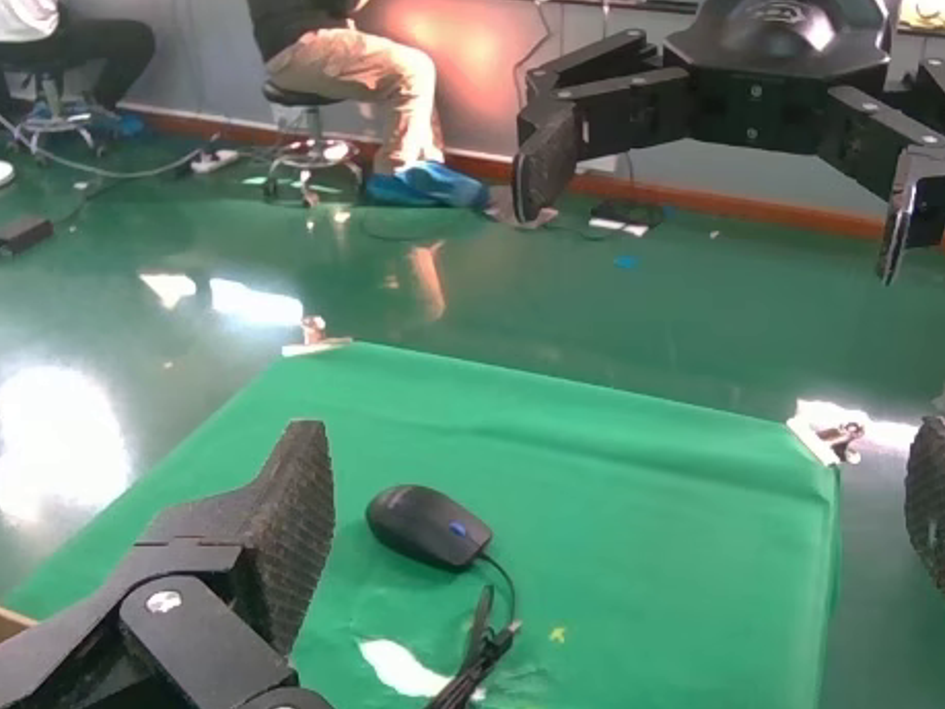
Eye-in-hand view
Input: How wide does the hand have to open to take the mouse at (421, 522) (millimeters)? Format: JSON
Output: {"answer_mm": 53}
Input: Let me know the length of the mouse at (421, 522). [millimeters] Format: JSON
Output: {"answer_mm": 97}
